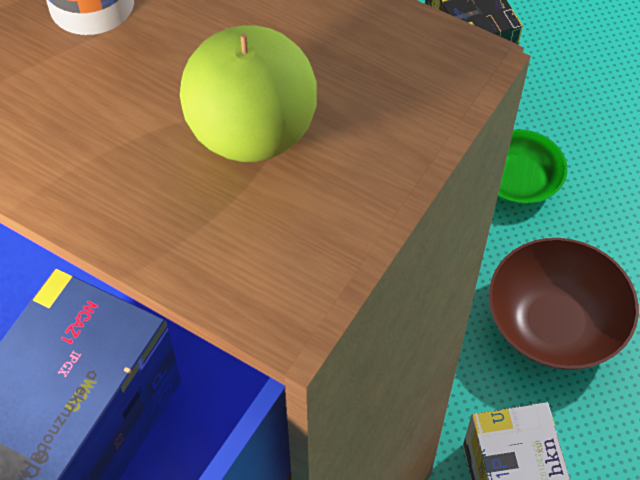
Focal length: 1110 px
How far would I have to move to get from the bowl near x=532, y=168 to pixel x=273, y=416 in a straight line?
They're about 77.7 centimeters apart.
Which object, pixel x=209, y=187 or the bowl near x=532, y=168, has more distance to the camera?
The bowl near x=532, y=168.
Can you tell how far pixel x=599, y=312 is from the camera?
It's about 111.2 centimeters away.
So how much further back is pixel x=569, y=347 than pixel x=368, y=291, then?
Around 62.7 centimeters, I think.
